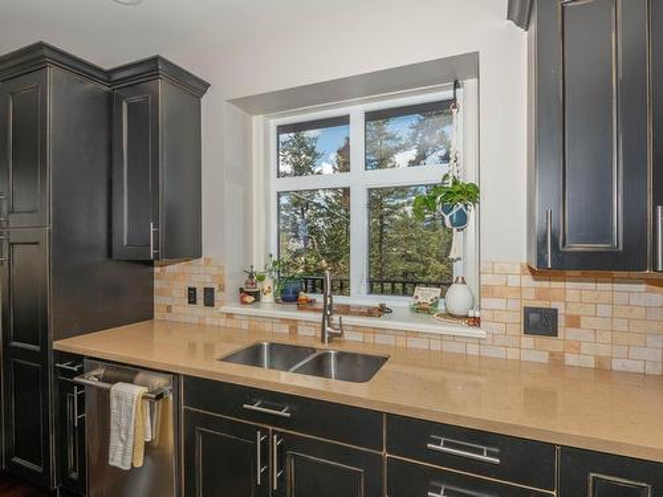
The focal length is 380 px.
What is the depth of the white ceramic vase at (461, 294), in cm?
180.0
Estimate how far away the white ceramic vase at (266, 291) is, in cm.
235.2
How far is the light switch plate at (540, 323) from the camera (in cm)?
156.9
